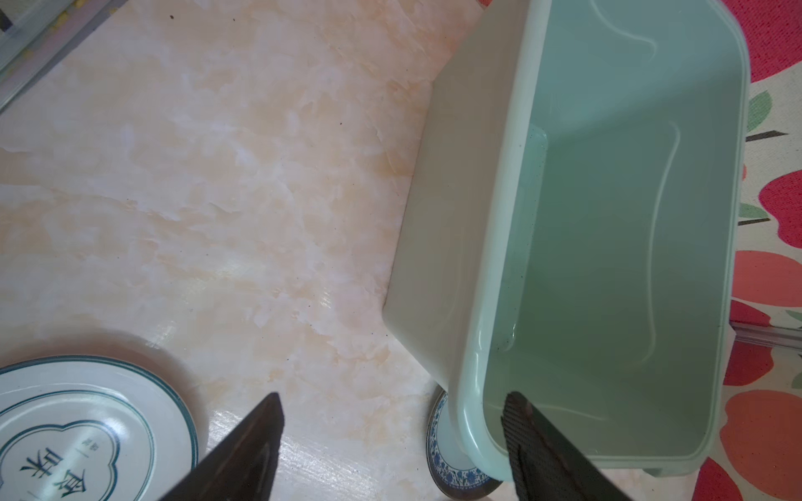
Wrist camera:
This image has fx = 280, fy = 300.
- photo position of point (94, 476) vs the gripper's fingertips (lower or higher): lower
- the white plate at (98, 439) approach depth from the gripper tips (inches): 3.1
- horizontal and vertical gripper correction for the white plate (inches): left 9.4, down 5.7
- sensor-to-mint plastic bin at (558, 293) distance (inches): 13.6
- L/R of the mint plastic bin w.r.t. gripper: right
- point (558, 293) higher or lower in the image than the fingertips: higher
